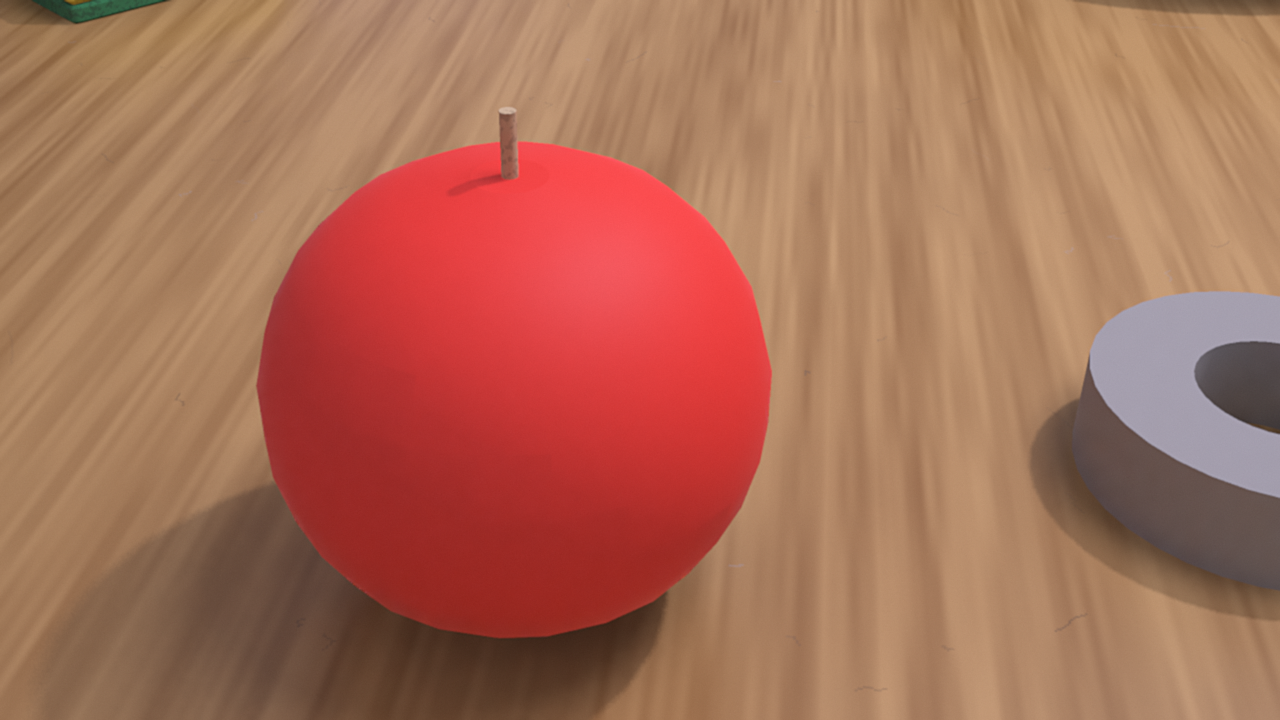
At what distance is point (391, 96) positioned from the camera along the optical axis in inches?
16.58

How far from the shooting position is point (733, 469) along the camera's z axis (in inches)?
8.39

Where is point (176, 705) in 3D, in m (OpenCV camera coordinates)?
(-0.071, 0.053, 0.224)

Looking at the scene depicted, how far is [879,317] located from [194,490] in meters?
0.149

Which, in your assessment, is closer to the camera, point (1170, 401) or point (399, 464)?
point (399, 464)

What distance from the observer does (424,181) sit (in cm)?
21.3

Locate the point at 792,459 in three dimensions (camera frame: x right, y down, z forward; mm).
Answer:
(29, 19, 278)

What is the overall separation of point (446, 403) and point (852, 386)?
0.127 metres

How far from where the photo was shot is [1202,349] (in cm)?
27.8

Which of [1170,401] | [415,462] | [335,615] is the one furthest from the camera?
[1170,401]

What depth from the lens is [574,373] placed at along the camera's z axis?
7.64 inches

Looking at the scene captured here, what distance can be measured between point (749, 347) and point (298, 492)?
0.069 meters

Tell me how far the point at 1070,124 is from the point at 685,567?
0.244 meters

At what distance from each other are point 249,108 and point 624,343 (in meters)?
0.251

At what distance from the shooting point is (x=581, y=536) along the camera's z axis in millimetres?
200

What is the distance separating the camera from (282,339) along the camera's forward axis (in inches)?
8.25

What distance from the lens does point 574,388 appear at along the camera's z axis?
0.194 metres

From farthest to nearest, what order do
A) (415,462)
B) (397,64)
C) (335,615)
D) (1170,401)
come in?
1. (397,64)
2. (1170,401)
3. (335,615)
4. (415,462)

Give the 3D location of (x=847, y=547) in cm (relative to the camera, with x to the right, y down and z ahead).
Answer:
(3.6, 3.3, 25.7)

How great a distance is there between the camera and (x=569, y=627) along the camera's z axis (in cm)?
21.7

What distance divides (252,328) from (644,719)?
13.9 centimetres

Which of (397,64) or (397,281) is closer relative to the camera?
(397,281)
